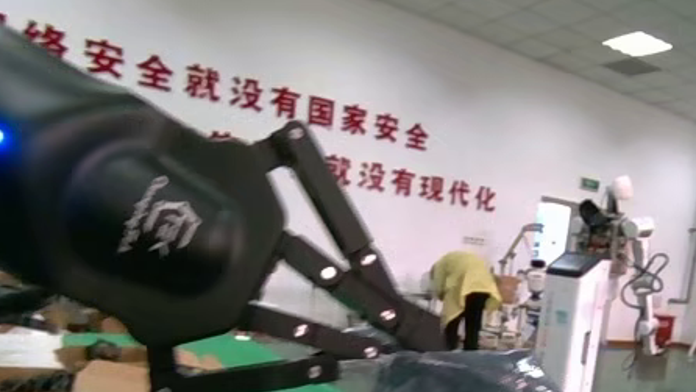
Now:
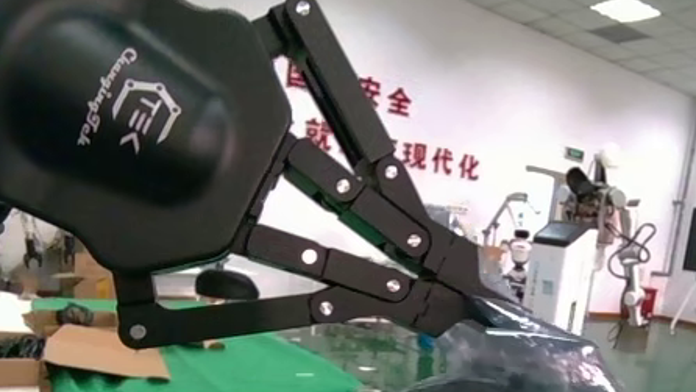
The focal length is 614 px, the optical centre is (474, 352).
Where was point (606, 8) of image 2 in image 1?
[617, 43]
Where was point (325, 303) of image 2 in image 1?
[315, 367]
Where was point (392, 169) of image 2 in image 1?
[370, 257]
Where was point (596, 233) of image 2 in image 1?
[609, 264]
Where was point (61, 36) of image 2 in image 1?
[111, 172]
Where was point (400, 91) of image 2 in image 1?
[417, 126]
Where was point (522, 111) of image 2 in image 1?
[536, 144]
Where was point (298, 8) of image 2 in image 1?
[293, 133]
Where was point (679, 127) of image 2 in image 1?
[694, 156]
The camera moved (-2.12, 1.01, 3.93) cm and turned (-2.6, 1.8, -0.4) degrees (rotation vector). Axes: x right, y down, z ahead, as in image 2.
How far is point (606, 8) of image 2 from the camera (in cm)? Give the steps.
Same point in image 1: (617, 43)
Lens distortion: small
With the camera's turn undone = (617, 43) rotated by (2.6, -1.8, 0.4) degrees = (602, 11)
Parallax in x = 602 - 606 = -4 px, too small to triangulate
Depth ≈ 644.9 cm
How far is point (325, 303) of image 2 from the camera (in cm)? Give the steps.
Same point in image 1: (315, 367)
Lens distortion: small
With the camera's turn undone = (315, 367) rotated by (2.6, -1.8, 0.4) degrees = (294, 338)
Parallax in y = 338 - 303 = 35 px
Pixels from centre = 338 - 352 = -14 px
Depth = (focal length * move down - pixels from centre * move ahead) / parallax = (614 * 1.01 - (-14) * 3.93) / 35 = (620.14 - (-55.02)) / 35 = 675.16 / 35 = 19.3 cm
